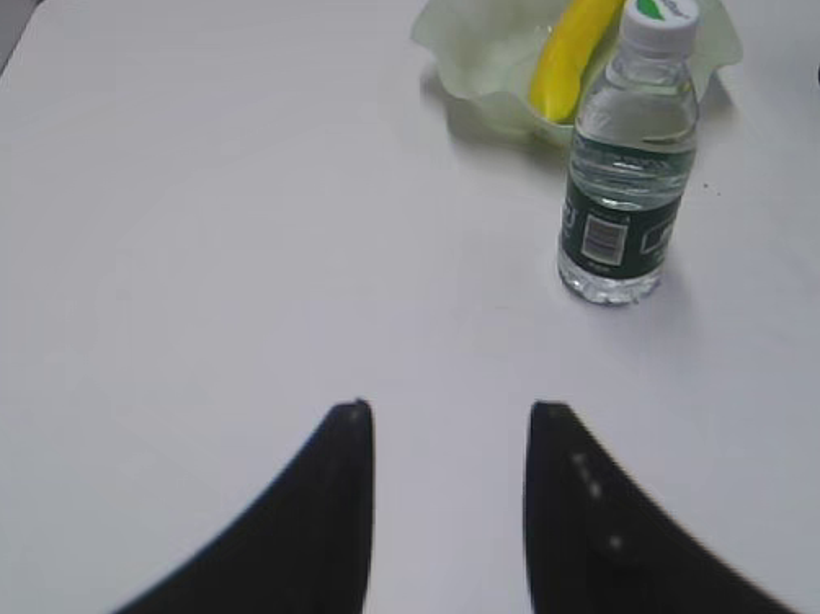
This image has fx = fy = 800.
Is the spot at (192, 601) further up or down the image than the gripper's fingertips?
In the image, the spot at (192, 601) appears further down.
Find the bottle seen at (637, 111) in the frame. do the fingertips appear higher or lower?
In the frame, the fingertips appear lower than the bottle seen at (637, 111).
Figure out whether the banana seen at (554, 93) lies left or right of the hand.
Hmm, right.
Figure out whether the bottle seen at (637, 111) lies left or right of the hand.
Hmm, right.
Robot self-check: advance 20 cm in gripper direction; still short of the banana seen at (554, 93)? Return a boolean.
true
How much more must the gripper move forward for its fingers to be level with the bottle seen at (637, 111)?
That'd be 26 cm.
